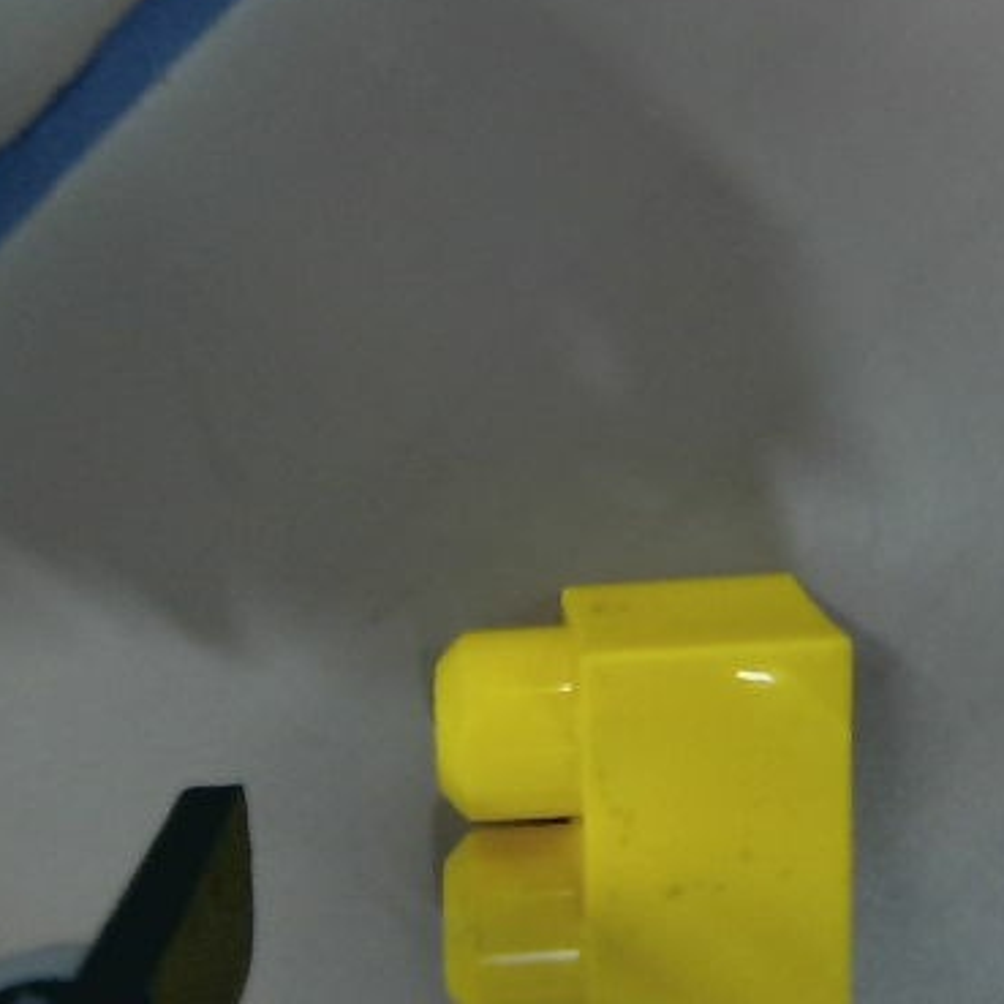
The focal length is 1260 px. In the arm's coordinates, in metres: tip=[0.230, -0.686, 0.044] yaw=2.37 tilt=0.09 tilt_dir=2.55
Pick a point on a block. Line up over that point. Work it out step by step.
Block: pixel (659, 784)
Spot straight below the gripper: (624, 761)
Gap right in the picture: about 0.005 m
Gap up in the picture: about -0.004 m
Picture right, in the arm's axes = (cos(yaw), sin(yaw)) = (cos(2.37), sin(2.37)) = (-0.717, 0.697)
Picture up, in the arm's axes = (-sin(yaw), cos(yaw)) = (-0.697, -0.717)
Move = gap right * picture right + gap up * picture up = 0.005 * (-0.717, 0.697) + (-0.004) * (-0.697, -0.717) = (-0.001, 0.006) m
Goal = tip + move = (0.230, -0.686) + (-0.001, 0.006) = (0.229, -0.680) m
Distance to move = sqrt((-0.001)^2 + 0.006^2) = 0.006 m
Lined up before moving (within 0.02 m)? 0.006 < 0.02, so yes
